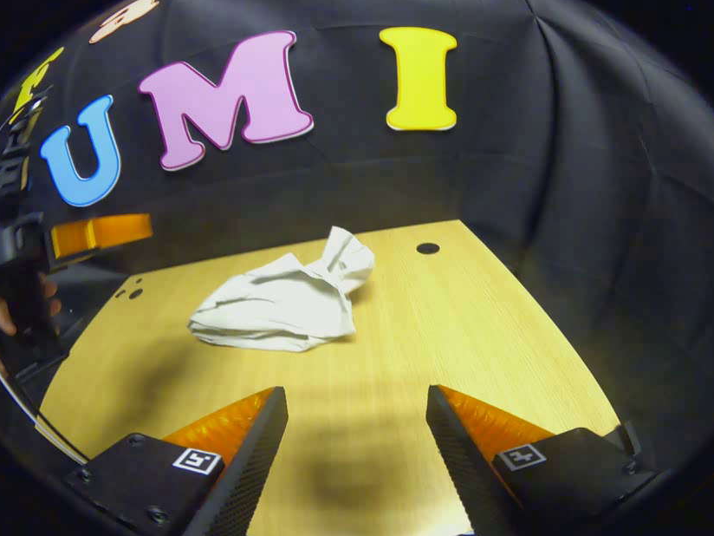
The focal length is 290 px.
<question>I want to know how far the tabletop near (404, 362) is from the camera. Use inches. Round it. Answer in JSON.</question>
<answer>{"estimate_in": 15}</answer>
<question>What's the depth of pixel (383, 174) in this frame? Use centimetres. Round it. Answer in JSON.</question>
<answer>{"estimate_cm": 63}</answer>
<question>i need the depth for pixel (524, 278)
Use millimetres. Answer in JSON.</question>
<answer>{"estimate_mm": 737}</answer>
